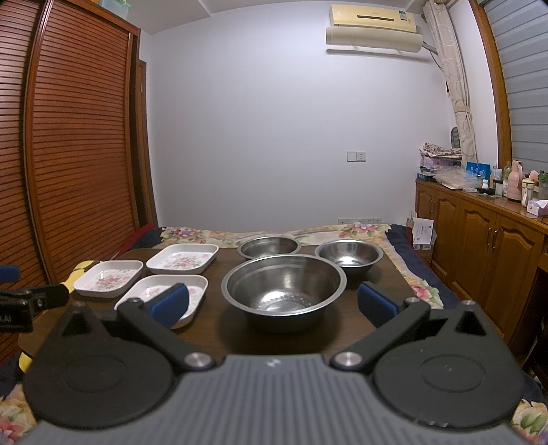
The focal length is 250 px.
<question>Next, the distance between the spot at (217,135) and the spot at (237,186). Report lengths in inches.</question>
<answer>It comes to 19.6 in.</answer>
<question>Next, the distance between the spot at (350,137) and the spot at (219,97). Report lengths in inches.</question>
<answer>It comes to 47.4 in.</answer>
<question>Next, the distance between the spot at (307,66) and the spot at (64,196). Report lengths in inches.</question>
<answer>It comes to 79.7 in.</answer>
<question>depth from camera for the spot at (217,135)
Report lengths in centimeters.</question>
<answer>The spot at (217,135) sits about 216.2 cm away.</answer>
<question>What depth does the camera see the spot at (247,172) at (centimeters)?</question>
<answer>Somewhere near 222.1 cm.</answer>
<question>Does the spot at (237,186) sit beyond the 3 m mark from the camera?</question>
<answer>No.</answer>
